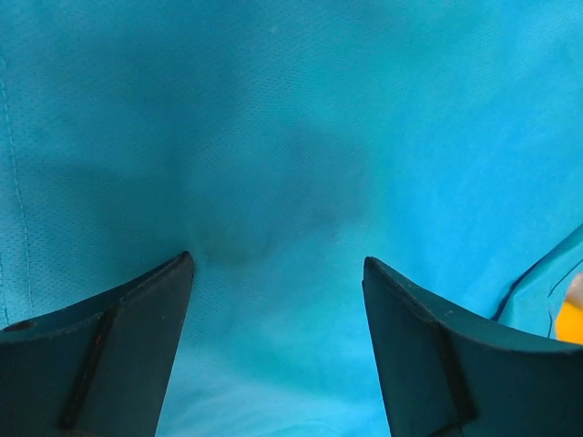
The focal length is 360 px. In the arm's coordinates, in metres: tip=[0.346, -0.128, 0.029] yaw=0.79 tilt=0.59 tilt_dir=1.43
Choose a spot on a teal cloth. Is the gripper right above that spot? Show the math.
Teal cloth: at (284, 140)
Going straight down, the gripper lands at: (260, 243)
Offset right in the image ≈ 0.011 m
Offset up in the image ≈ 0.047 m
Image right, in the arm's axes = (cos(yaw), sin(yaw)) = (cos(0.79), sin(0.79)) = (0.704, 0.710)
Image up, in the arm's axes = (-sin(yaw), cos(yaw)) = (-0.710, 0.704)
Move = offset right × image right + offset up × image up = 0.011 × (0.704, 0.710) + 0.047 × (-0.710, 0.704) = (-0.026, 0.041) m
New position = tip + move = (0.346, -0.128) + (-0.026, 0.041) = (0.320, -0.087) m
Distance to move = √((-0.026)² + 0.041²) = 0.049 m
Lined up (within 0.02 m)? 0.049 ≥ 0.02, so no
